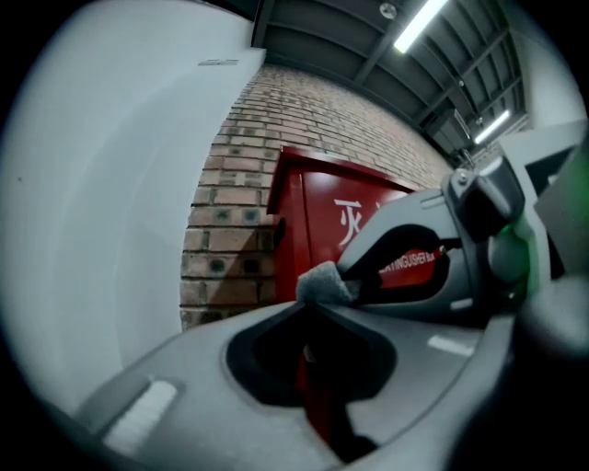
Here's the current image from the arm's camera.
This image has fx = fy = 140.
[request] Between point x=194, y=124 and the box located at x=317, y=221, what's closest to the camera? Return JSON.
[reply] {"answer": "box located at x=317, y=221"}
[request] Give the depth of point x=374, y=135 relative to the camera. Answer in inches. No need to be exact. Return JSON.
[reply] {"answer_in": 31}
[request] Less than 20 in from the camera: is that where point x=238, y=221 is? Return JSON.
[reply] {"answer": true}
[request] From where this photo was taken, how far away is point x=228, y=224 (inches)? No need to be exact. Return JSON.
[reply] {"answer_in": 12}
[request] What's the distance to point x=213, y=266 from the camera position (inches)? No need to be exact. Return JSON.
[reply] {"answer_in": 11}
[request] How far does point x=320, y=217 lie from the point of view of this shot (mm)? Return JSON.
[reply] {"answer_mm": 154}
